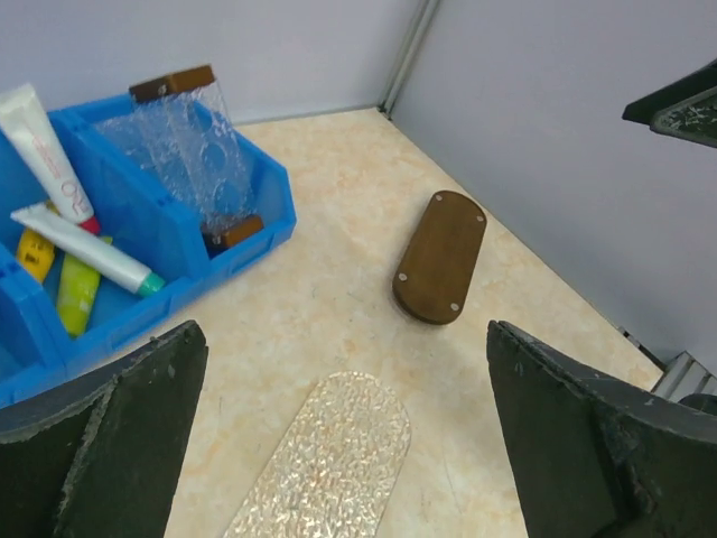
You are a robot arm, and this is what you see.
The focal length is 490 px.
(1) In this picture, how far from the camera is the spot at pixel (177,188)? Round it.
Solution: It's roughly 0.51m from the lens.
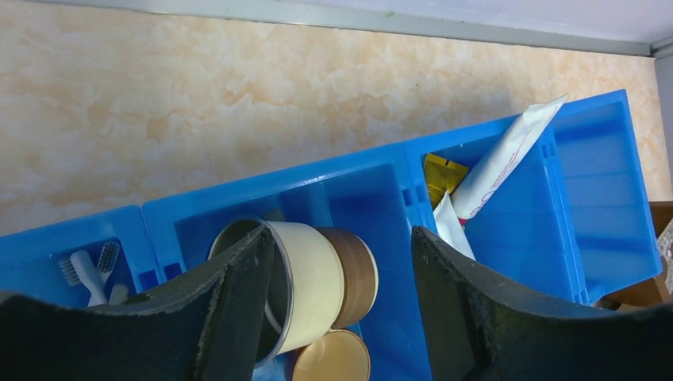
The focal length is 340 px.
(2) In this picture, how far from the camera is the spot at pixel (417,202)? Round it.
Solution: It's roughly 0.22m from the lens.
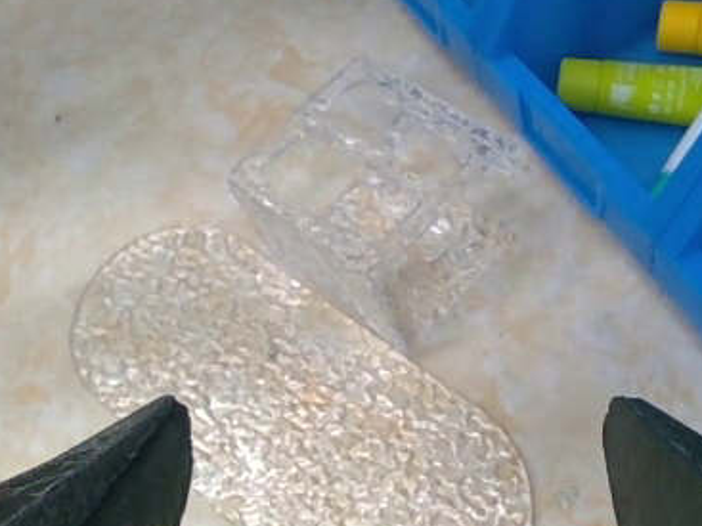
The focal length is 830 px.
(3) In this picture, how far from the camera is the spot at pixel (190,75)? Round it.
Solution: It's roughly 0.57m from the lens.
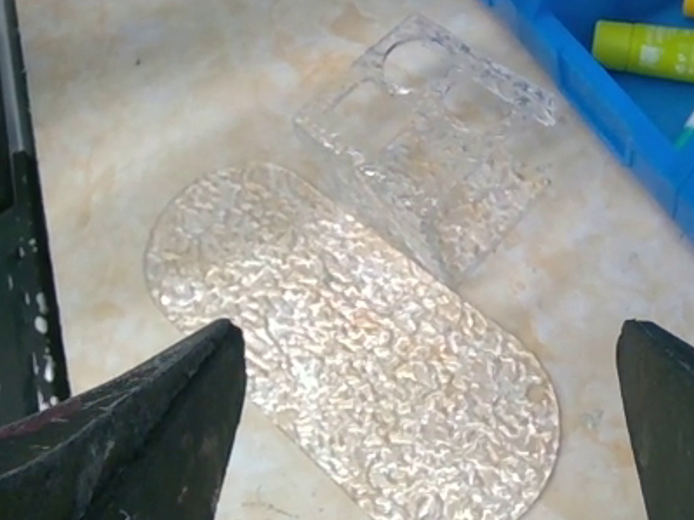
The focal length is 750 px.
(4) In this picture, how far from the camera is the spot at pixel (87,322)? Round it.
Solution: It's roughly 0.49m from the lens.
